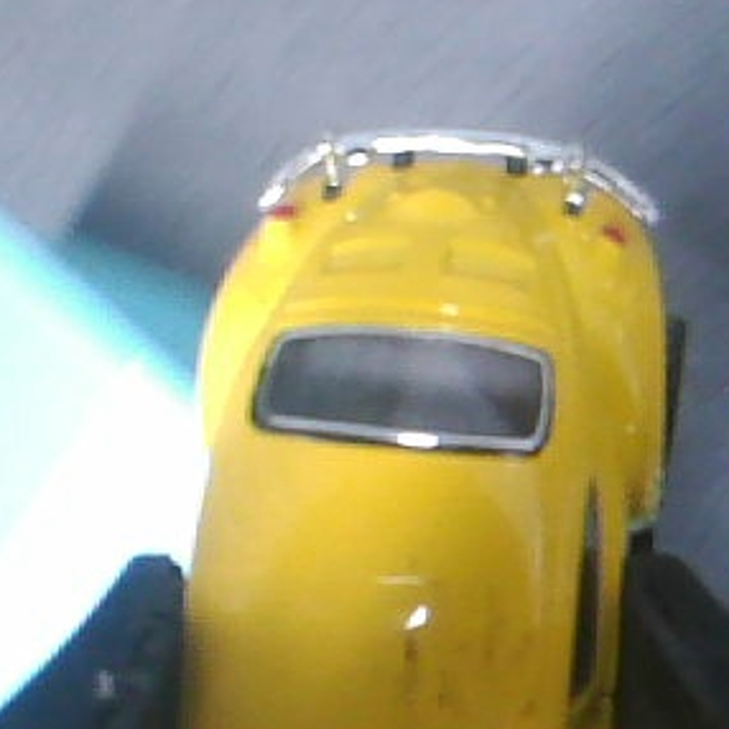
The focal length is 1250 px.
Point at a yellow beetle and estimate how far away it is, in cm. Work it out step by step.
Pixel: (434, 365)
Opposite edges: (192, 567), (620, 590)
Span in pixels = √((620 − 192)² + (590 − 567)²) = 429 px
Actual span ≈ 3.5 cm
Distance from the camera = focal length × actual span ÷ span in pixels = 1250 × 3.5 ÷ 429 = 10.2 cm
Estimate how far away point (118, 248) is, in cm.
39.6
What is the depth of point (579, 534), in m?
0.104
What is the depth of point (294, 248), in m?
0.122
